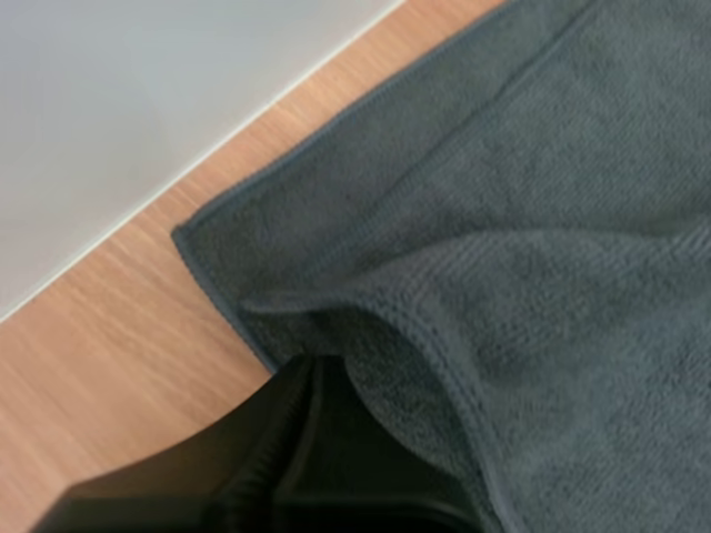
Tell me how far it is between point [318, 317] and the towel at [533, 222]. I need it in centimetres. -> 8.9 centimetres
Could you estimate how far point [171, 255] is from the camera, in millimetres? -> 142 millimetres
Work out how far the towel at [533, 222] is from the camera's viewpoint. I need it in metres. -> 0.164 metres
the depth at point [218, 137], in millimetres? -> 150 millimetres
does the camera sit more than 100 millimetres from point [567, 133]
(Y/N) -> Y
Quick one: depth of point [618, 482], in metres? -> 0.144 metres
